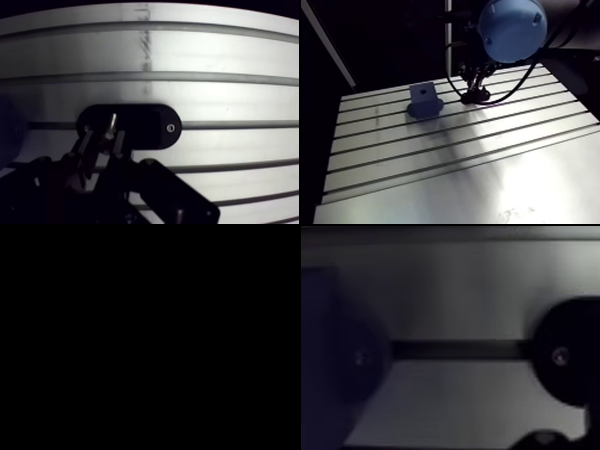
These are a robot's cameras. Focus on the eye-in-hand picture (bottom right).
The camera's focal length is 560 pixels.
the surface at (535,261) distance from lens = 220 mm
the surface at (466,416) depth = 242 mm
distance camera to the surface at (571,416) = 234 mm
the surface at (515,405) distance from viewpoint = 237 mm
